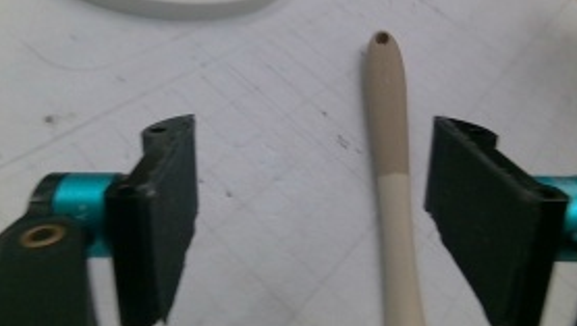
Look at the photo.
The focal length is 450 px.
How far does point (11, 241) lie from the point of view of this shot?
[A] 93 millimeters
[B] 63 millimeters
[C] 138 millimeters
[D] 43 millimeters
[B]
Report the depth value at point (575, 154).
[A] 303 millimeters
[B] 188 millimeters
[A]
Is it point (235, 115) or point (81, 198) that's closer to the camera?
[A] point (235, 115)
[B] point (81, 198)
[B]
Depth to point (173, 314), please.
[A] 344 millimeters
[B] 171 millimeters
[B]
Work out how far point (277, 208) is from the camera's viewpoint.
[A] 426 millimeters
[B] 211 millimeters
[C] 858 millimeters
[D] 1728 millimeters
[B]
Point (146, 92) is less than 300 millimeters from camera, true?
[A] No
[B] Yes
[B]
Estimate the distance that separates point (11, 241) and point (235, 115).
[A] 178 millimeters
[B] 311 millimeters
[A]
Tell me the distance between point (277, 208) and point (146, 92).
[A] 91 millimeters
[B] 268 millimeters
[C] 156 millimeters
[A]
